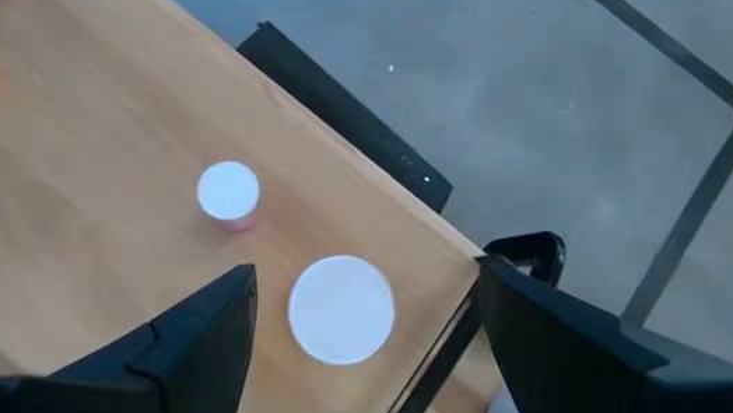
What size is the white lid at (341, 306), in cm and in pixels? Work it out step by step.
Actual size ≈ 4.5 cm
Edge pixels: (341, 256), (341, 364)
Size in the image = 364 - 256 = 108 px
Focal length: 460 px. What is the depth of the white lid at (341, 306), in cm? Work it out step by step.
Depth = focal length · actual size / size in the image = 460 · 4.5 / 108 = 19.2 cm
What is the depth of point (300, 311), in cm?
19.0
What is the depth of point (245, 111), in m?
0.269
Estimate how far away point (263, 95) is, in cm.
27.3
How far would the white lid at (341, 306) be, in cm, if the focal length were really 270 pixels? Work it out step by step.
Depth = focal length · actual size / size in the image = 270 · 4.5 / 108 = 11.2 cm
